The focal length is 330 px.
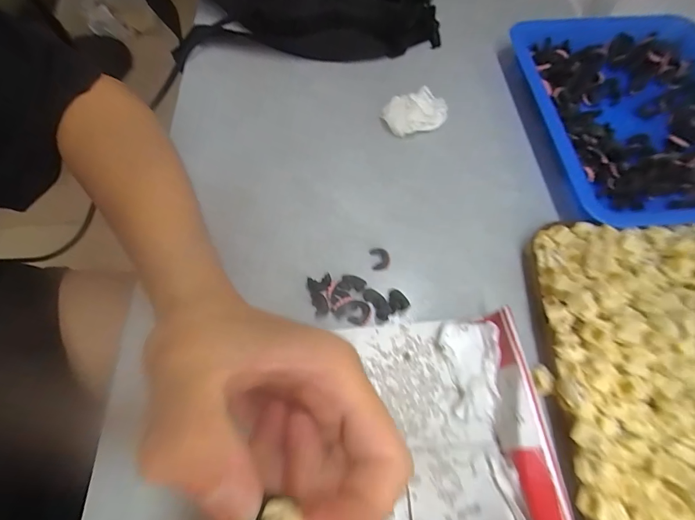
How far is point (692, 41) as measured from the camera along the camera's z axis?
0.28 meters

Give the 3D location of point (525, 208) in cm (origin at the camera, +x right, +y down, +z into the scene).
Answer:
(13.4, -3.9, 25.3)

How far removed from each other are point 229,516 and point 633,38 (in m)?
0.46

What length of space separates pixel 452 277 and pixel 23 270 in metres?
0.55

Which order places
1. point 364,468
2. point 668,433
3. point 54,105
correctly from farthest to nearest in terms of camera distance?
point 54,105, point 668,433, point 364,468

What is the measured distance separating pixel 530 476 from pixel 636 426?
70 mm

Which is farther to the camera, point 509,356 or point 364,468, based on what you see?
point 509,356

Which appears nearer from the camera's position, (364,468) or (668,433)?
(364,468)

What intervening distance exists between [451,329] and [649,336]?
0.10 meters

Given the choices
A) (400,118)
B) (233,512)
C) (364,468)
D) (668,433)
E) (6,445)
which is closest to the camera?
(233,512)

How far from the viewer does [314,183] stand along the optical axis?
26.3 centimetres

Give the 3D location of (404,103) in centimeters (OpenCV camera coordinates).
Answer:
(4.7, -13.0, 27.6)

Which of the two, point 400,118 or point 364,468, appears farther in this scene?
point 400,118

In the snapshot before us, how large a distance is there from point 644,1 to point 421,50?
0.938 feet

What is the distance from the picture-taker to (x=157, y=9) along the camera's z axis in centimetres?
38.2

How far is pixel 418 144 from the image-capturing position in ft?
0.91

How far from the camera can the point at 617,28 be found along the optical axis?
1.006 feet

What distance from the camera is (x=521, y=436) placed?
0.547 ft

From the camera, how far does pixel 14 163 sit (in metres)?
0.39

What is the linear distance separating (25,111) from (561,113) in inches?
20.17

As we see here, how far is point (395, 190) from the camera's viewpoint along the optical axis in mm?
256

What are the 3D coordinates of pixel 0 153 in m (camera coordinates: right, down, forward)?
(-0.390, -0.120, 0.376)

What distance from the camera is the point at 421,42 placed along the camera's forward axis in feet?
1.07
